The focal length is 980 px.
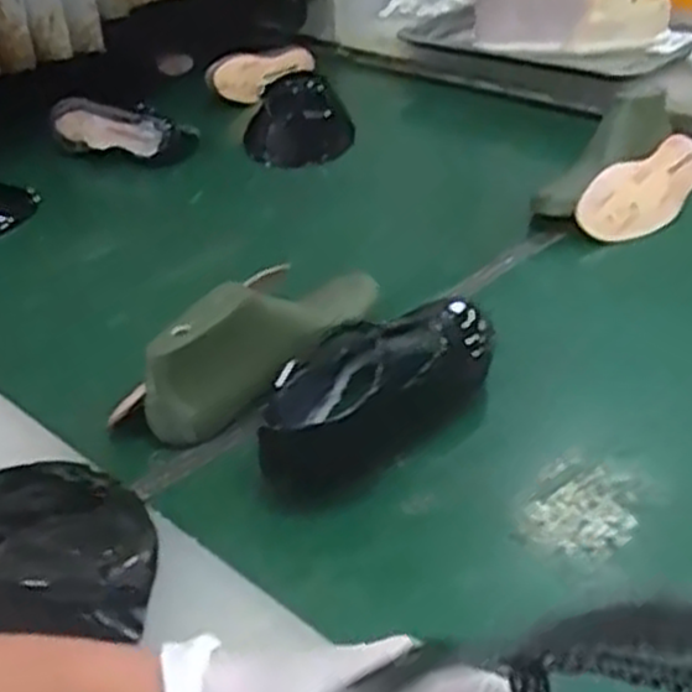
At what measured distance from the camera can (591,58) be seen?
1259 millimetres

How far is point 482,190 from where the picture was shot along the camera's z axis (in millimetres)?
1225

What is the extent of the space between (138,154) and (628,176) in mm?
573

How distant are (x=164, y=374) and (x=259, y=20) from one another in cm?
94.6

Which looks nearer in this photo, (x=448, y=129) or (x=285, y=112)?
(x=285, y=112)

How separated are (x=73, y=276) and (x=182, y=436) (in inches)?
13.54

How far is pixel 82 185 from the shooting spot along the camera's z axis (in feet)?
3.886

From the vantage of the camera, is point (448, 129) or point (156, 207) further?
point (448, 129)

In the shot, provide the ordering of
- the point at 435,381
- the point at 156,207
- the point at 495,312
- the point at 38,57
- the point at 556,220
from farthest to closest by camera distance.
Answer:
the point at 38,57
the point at 156,207
the point at 556,220
the point at 495,312
the point at 435,381

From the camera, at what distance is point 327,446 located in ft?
2.127

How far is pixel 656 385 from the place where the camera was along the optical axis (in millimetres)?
766

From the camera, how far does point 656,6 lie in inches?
49.39

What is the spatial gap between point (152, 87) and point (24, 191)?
432 mm

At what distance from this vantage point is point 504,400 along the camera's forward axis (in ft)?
2.523

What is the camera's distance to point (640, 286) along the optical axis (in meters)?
0.866

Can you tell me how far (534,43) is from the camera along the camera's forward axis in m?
1.274

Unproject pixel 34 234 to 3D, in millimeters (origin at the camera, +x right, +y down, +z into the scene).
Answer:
(-349, -125, 1082)

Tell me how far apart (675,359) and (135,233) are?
1.855 feet

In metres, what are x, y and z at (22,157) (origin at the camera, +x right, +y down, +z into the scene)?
(-0.400, -0.233, 1.196)

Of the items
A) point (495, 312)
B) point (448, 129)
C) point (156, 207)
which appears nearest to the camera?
point (495, 312)

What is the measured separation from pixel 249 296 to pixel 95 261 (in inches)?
13.90

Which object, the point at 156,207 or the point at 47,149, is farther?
the point at 47,149

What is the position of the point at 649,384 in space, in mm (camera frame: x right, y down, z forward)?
(236, 30, 768)
